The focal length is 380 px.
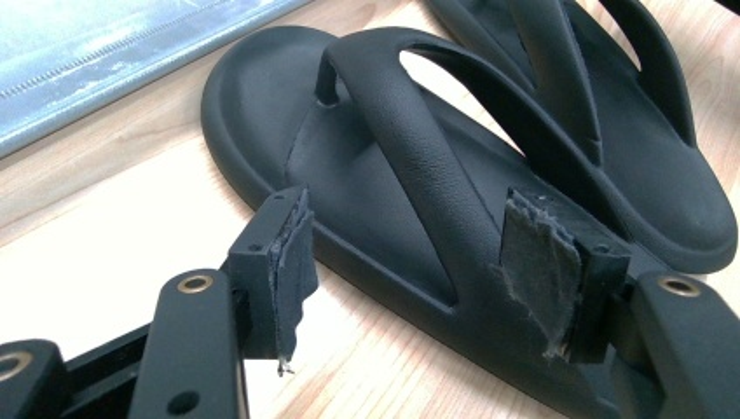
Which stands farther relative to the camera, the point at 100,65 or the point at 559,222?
the point at 100,65

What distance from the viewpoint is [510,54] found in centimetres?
24.1

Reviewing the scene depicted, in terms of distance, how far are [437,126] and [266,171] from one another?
7.6 cm

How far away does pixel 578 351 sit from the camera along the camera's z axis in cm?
7.7

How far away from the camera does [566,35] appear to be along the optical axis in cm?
18.7

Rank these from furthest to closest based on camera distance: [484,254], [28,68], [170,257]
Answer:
[28,68] → [170,257] → [484,254]

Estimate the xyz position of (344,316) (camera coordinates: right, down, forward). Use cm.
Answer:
(-1.1, 4.6, 16.3)

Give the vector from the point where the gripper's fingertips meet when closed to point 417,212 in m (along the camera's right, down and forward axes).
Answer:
(0.008, -0.001, 0.034)

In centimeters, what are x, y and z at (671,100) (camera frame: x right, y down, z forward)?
(20.5, -7.4, 25.6)

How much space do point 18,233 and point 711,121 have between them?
43.3 cm

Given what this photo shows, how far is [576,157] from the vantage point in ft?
0.573

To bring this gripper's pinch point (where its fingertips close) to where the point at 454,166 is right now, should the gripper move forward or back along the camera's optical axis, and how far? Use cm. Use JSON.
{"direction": "forward", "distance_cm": 2.9}

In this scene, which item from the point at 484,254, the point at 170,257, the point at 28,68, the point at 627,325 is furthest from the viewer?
the point at 28,68

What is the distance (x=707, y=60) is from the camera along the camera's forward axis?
33.1cm

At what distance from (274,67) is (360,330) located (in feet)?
0.463

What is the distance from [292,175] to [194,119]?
0.220 ft

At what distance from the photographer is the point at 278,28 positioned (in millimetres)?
213

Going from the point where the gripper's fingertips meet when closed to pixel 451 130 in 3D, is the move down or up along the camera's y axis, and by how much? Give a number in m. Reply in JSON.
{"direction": "up", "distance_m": 0.043}

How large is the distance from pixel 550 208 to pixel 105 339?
15.9cm

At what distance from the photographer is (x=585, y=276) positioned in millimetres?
72

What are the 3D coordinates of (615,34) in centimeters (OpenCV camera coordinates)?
(20.6, -14.8, 31.6)

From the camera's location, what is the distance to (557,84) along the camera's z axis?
7.76 inches

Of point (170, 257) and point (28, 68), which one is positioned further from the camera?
point (28, 68)

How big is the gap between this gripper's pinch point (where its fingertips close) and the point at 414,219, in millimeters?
55

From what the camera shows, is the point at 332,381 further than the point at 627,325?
Yes

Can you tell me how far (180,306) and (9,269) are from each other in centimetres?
13.6

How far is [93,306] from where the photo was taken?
0.476 feet
